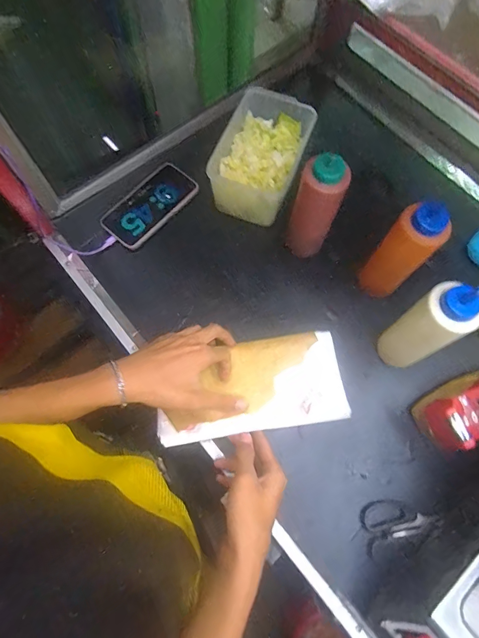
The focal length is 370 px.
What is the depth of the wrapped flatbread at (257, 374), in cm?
51.7
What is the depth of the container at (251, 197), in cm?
63.2
